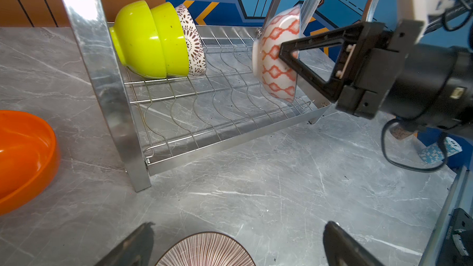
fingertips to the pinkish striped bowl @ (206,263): 5.7 in
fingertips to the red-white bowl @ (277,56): 7.2 in
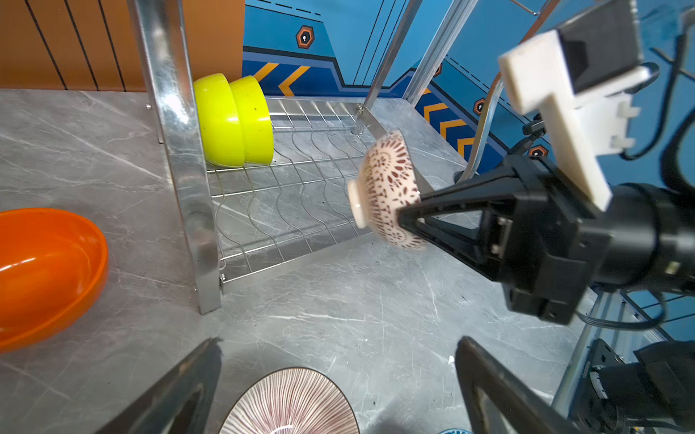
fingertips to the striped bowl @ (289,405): 6.9 in
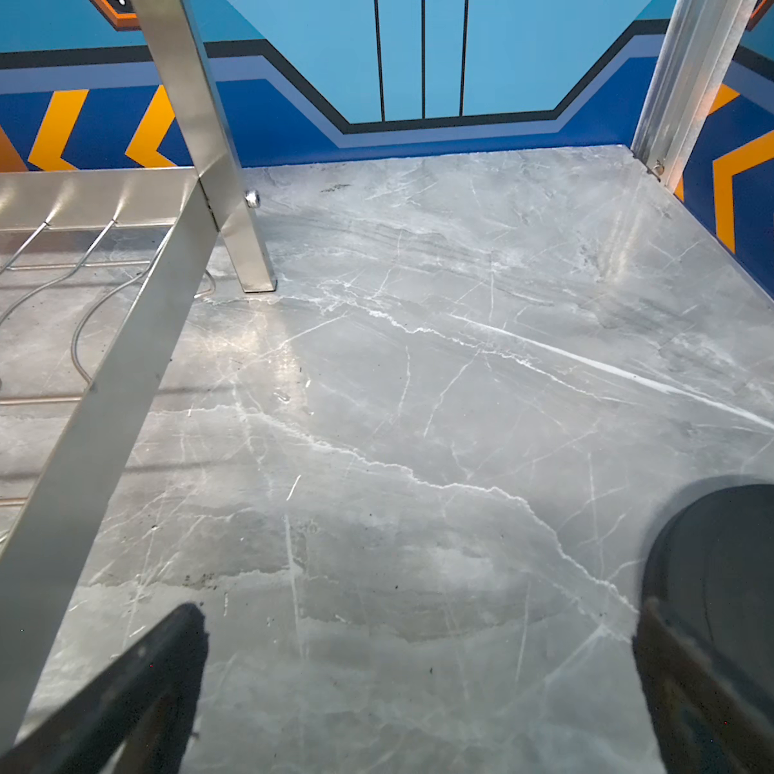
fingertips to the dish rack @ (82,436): 4.8 in
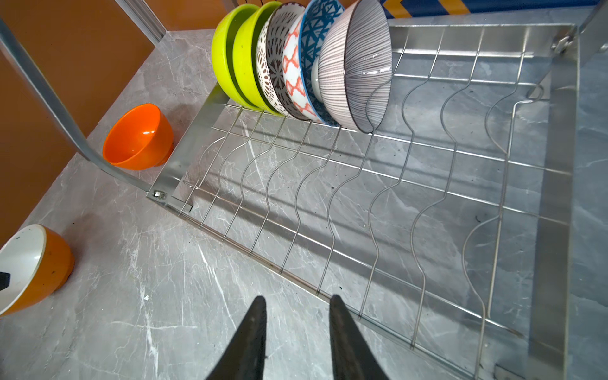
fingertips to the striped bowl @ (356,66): 9.9 in
